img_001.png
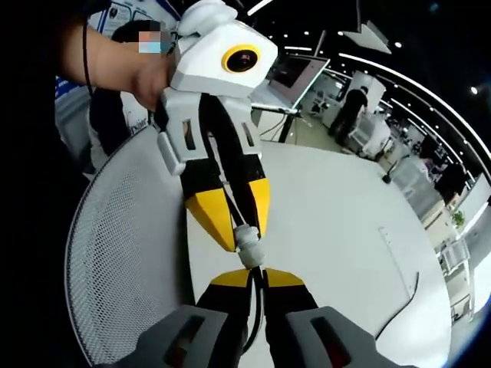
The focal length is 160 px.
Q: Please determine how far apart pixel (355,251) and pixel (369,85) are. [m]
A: 5.69 meters.
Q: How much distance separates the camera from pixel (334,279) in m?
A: 0.28 meters.
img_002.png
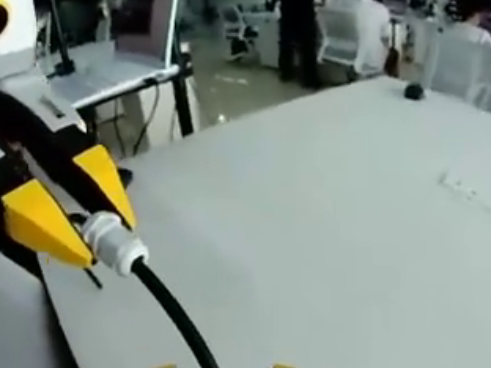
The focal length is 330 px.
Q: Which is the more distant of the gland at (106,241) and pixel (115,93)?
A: Pixel (115,93).
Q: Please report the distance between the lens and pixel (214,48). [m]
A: 4.89 meters.
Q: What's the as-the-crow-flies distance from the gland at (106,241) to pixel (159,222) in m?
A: 0.33 meters.
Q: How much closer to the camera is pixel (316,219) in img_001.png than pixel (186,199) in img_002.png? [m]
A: 0.10 meters.
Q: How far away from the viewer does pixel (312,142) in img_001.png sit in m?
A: 2.69 meters.
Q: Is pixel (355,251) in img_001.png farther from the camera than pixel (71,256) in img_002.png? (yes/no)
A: Yes.
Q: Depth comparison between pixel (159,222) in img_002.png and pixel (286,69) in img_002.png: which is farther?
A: Pixel (286,69) in img_002.png.
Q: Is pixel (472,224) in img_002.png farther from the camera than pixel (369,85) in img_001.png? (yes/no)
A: No.
